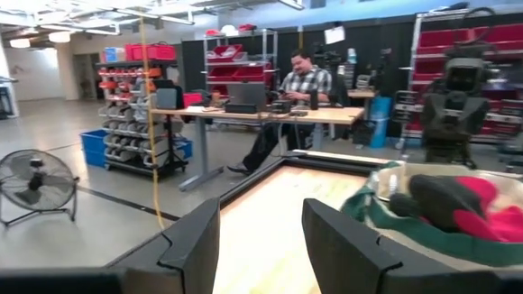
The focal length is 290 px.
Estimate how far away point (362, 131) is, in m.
2.39
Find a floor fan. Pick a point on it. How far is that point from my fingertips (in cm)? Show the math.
Where the fingertips would meet: pixel (263, 214), depth: about 11.0 cm
Floor fan: pixel (37, 182), depth: about 225.4 cm
Forward = object depth - fingertip depth = 225.4 - 11.0 = 214.4 cm
Right of the fingertips: about -156.5 cm
Down from the fingertips: about 13.1 cm
Total distance = sqrt(forward^2 + right^2 + down^2) = sqrt(214.4^2 + (-156.5)^2 + 13.1^2) = 265.8 cm
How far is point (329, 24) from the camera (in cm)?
403.9
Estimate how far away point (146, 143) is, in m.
3.04
